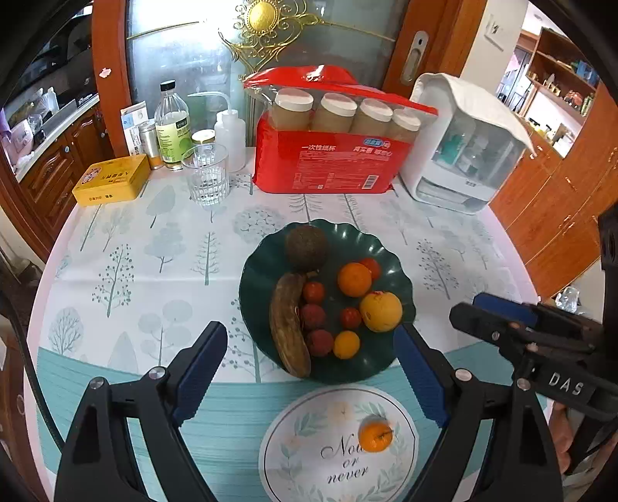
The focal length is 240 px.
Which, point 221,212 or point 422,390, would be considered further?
point 221,212

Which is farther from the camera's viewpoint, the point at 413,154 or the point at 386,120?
the point at 413,154

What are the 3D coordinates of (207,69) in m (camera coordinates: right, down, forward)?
(-0.217, -0.419, 0.357)

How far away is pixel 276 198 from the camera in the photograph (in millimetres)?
426

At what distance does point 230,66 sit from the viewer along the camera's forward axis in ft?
1.197

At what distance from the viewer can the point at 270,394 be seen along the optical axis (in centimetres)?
24.7

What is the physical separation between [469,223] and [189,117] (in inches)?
27.58

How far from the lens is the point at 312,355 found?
0.262m

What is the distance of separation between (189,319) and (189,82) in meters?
0.497

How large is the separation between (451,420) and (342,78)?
391 millimetres

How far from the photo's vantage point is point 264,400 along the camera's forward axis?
24.1 centimetres

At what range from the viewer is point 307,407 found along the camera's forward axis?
9.60 inches

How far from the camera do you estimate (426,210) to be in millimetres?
486

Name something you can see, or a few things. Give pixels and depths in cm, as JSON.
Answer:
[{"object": "white round plate", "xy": [293, 459], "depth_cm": 20.3}, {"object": "tree-print tabletop", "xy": [127, 278], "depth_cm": 28.8}, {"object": "scalloped dark green plate", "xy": [262, 266], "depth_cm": 32.2}, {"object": "browned banana", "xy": [287, 328], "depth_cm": 25.2}]

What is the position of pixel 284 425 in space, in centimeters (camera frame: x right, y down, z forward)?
(-2.7, 19.0, 22.7)

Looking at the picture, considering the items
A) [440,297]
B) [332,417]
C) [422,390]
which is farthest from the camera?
[440,297]

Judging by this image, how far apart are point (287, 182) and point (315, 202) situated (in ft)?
0.220

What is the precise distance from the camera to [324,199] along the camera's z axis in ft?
1.455
